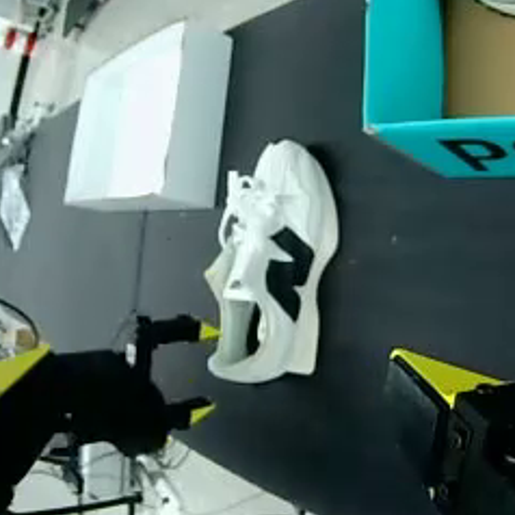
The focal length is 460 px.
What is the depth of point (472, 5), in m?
0.418
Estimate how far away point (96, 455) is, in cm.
184.2
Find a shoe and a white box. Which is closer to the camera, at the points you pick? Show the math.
Shoe: at (278, 232), depth ≈ 51.0 cm
White box: at (148, 135), depth ≈ 88.9 cm
Compare the depths: 51.0 < 88.9
Answer: shoe
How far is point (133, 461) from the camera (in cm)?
197.1
